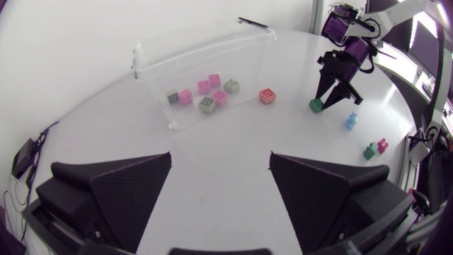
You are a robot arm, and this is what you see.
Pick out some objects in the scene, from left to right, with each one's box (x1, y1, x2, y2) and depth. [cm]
clear plastic container: [132, 20, 277, 130], 22.5 cm
grey-green toy block: [166, 89, 178, 104], 27.8 cm
pink toy block: [178, 89, 193, 106], 29.7 cm
pink toy block: [197, 80, 210, 94], 30.3 cm
grey-green toy block: [198, 96, 216, 113], 34.5 cm
pink toy block: [209, 74, 221, 87], 30.1 cm
pink toy block: [212, 90, 228, 106], 35.1 cm
grey-green toy block: [224, 79, 240, 94], 34.0 cm
pink toy block: [259, 89, 276, 104], 38.7 cm
grey-green toy block: [309, 98, 323, 113], 35.4 cm
light blue toy figure: [345, 113, 357, 130], 29.9 cm

